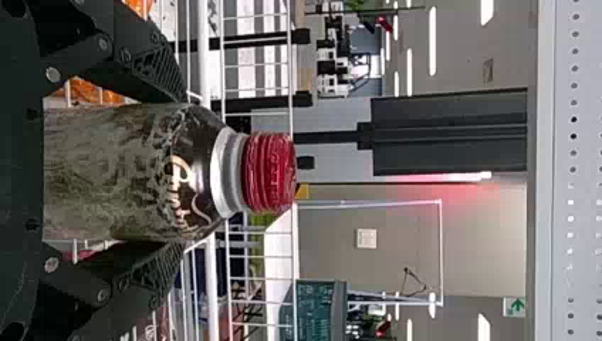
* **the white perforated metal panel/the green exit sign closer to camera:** the white perforated metal panel
